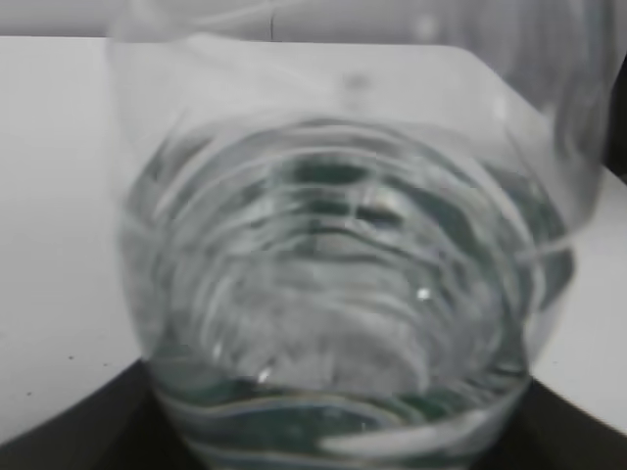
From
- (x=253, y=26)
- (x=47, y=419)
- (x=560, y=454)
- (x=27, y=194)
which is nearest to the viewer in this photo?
(x=560, y=454)

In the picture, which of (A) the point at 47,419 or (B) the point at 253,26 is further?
(B) the point at 253,26

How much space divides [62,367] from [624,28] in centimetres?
55.2

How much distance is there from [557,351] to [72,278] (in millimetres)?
190

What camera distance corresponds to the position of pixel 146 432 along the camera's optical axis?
77 millimetres

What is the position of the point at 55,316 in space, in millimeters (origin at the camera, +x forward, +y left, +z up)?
(179, 95, -36)

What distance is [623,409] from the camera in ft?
0.514

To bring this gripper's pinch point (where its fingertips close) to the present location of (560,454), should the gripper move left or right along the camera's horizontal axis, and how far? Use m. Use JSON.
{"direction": "right", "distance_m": 0.030}

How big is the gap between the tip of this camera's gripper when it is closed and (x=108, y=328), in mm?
93

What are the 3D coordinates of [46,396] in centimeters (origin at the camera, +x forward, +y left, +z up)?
(15.1, 8.3, -5.5)

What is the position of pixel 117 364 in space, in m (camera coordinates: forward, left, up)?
(0.162, 0.066, -0.049)

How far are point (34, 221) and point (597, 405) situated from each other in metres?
0.240

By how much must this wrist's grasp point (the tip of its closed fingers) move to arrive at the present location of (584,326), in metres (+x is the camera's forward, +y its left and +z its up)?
(0.071, -0.104, -0.011)

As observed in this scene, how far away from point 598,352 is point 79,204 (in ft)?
0.772

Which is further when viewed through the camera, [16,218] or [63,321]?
[16,218]

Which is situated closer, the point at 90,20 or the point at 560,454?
the point at 560,454

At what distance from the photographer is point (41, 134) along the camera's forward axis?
0.987 feet

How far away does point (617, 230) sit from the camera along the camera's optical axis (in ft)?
0.808

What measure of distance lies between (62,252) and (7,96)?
0.675 ft

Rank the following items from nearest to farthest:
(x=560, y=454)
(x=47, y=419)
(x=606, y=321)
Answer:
(x=560, y=454) < (x=47, y=419) < (x=606, y=321)

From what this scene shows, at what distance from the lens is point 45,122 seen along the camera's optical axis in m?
0.314

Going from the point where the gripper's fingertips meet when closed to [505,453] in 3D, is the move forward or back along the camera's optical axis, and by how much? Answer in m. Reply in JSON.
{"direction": "back", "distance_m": 0.044}

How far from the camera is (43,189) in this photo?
9.82 inches

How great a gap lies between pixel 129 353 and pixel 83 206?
10.2cm

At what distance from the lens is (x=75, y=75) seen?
389mm

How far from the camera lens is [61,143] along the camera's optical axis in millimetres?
292

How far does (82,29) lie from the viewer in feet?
1.674
